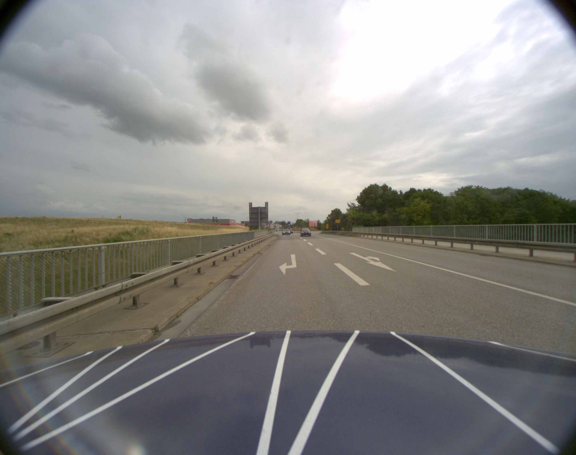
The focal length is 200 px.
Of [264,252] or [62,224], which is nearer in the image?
[264,252]

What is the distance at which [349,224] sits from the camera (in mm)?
43960

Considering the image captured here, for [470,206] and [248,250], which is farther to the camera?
[470,206]

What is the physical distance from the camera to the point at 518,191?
4466cm

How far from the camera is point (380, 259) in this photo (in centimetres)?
932

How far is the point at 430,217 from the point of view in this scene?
3488 cm

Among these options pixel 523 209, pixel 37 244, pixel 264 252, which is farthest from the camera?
pixel 523 209

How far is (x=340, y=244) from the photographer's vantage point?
53.9 ft

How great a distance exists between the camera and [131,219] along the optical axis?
62506 mm

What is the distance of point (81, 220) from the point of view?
51.0 meters

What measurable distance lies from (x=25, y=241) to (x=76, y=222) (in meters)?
17.1

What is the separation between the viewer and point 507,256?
8739 millimetres

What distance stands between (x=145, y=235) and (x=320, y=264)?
3852 cm

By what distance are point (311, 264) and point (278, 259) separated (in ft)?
8.00

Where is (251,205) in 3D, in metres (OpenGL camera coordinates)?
(-7.18, 4.60, -38.62)

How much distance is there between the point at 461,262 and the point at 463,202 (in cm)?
4285

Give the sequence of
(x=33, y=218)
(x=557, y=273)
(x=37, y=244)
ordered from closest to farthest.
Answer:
(x=557, y=273) → (x=37, y=244) → (x=33, y=218)

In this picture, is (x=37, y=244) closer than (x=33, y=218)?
Yes

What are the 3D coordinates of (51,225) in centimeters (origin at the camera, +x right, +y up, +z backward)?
(-4959, 81, -4216)

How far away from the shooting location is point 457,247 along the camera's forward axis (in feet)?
40.0

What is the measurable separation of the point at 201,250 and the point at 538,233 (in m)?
16.3

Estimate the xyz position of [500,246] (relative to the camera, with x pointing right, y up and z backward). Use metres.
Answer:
(9.60, -0.74, -9.20)

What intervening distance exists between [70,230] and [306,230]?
44.7 m
